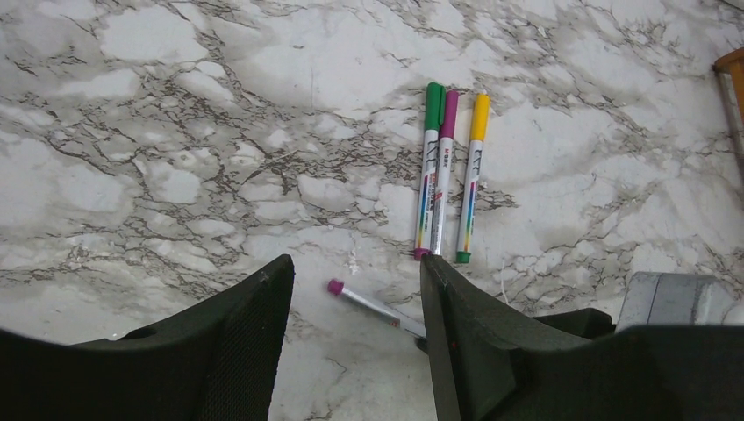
Does the distance from the fingertips to the magenta cap at 450,103, in a straight line, come to at most 0.1 metres?
[A] Yes
[B] No
B
Name the horizontal side of the yellow cap at 482,100, as seen in the picture, where the gripper is.
[A] left
[B] right
A
